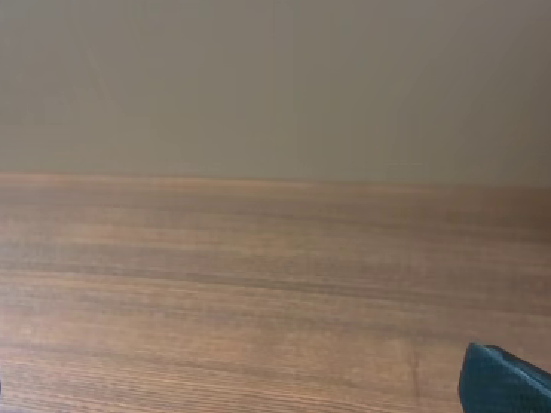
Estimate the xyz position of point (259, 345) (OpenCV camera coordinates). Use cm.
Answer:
(-1.3, 10.5, 36.8)

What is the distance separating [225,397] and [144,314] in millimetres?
112

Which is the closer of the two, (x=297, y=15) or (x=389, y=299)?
(x=389, y=299)

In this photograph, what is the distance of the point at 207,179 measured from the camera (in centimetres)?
64.0

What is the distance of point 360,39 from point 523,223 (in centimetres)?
26.5

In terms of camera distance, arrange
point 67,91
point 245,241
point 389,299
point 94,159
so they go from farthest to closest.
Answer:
point 94,159
point 67,91
point 245,241
point 389,299

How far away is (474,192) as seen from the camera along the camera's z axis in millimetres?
596

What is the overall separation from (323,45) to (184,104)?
0.184 metres

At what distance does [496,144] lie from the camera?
58.8 centimetres

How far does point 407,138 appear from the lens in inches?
23.39

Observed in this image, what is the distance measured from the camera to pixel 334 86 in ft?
1.868

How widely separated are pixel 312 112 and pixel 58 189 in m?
0.344

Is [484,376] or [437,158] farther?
[437,158]

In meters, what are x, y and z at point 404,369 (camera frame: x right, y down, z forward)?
(0.089, 0.113, 0.347)

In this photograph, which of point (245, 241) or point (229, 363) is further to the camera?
point (245, 241)

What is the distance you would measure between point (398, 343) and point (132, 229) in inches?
11.88

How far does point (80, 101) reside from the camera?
1.991 ft

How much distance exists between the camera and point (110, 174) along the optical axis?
65.6cm

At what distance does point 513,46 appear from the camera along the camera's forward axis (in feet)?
1.746

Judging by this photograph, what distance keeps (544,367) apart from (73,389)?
32.7 cm

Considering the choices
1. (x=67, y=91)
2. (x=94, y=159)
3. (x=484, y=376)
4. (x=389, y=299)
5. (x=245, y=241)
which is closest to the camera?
(x=484, y=376)

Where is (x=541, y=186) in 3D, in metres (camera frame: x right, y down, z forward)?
(0.323, -0.025, 0.609)

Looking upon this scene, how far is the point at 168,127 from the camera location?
0.614m
